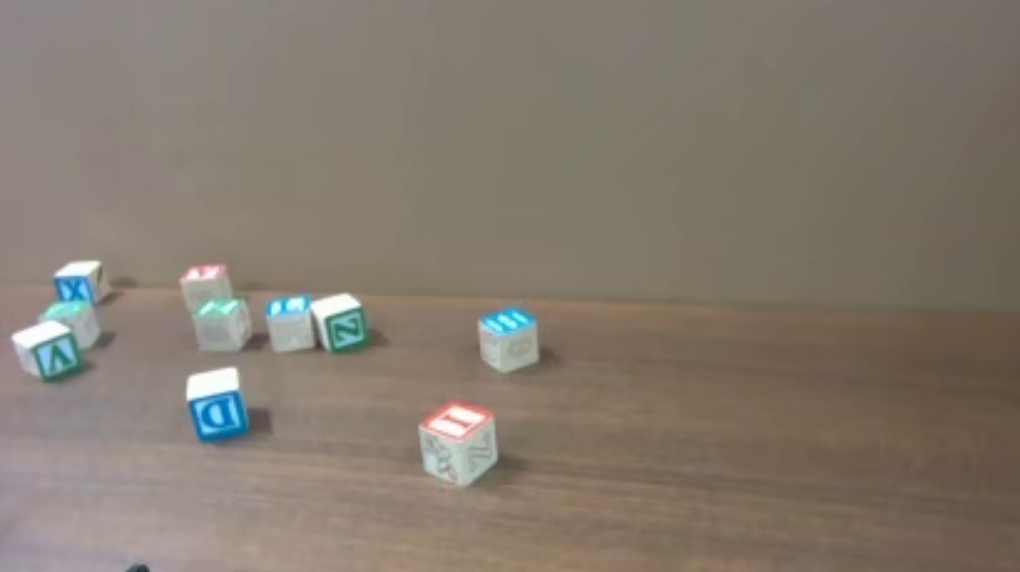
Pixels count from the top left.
**Putting the red-faced cube at column 459, row 429 into the spot the blue-faced cube at column 220, row 421 currently occupies means moving it which way in the image, left or right?**
left

**Which direction would be a mistaken instruction for sliding from the blue-faced cube at column 220, row 421 over to the red-faced cube at column 459, row 429 in this image, left or right?**
left

